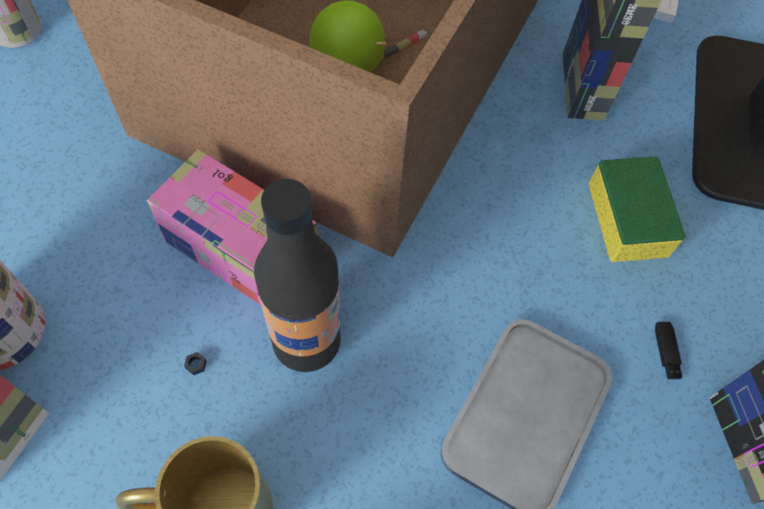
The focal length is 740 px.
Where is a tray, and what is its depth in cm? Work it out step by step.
Pixel: (527, 417)
Endpoints: (488, 495), (569, 342)
Apparent size = sqrt((569 - 488)**2 + (495 - 342)**2) = 173 px
True size ~ 15.2 cm
Distance = focal length * true size / apparent size = 740 * 15.2 / 173 = 65.0 cm
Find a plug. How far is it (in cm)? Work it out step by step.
Pixel: (668, 350)
Endpoints: (662, 322), (675, 378)
Apparent size = sqrt((675 - 662)**2 + (378 - 322)**2) = 57 px
True size ~ 5.0 cm
Distance = focal length * true size / apparent size = 740 * 5.0 / 57 = 64.9 cm
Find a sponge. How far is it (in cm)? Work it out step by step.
Pixel: (635, 209)
Endpoints: (622, 159), (650, 258)
Apparent size = sqrt((650 - 622)**2 + (258 - 159)**2) = 103 px
True size ~ 9.8 cm
Distance = focal length * true size / apparent size = 740 * 9.8 / 103 = 70.4 cm
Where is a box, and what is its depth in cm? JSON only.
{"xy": [213, 219], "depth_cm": 61.8}
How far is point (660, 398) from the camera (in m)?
0.637
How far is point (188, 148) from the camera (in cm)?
70.5
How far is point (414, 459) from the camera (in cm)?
60.5
